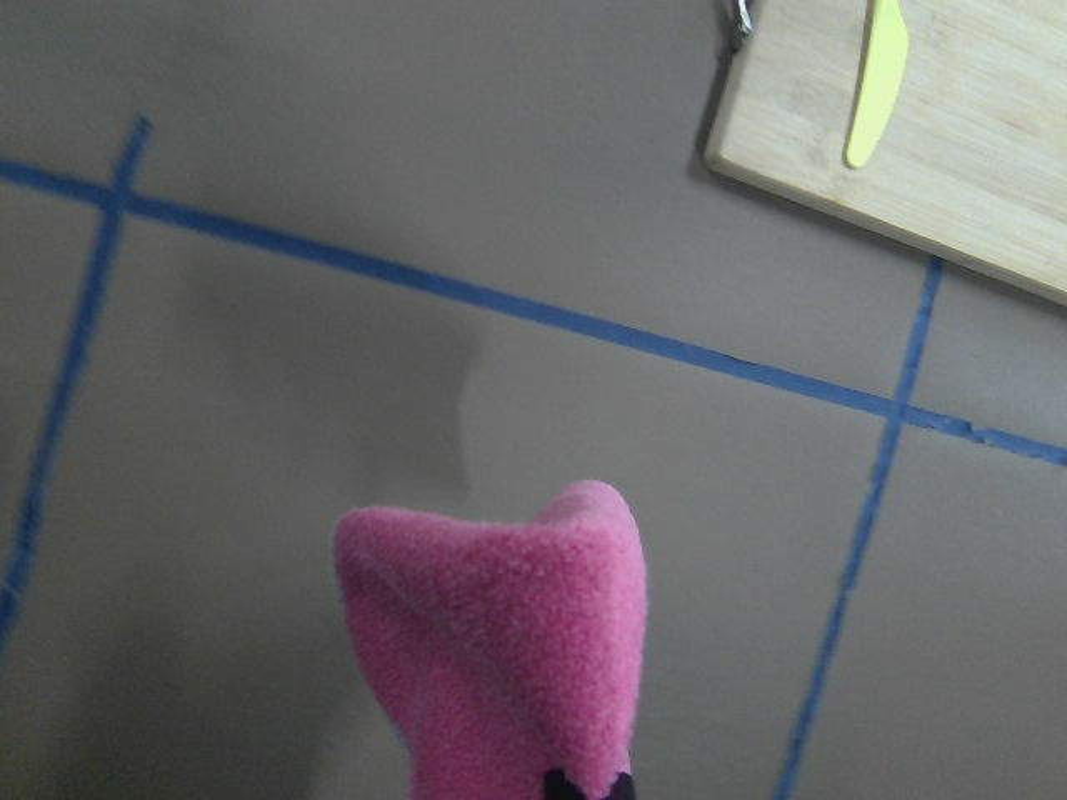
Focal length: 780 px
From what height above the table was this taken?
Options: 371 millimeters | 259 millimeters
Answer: 371 millimeters
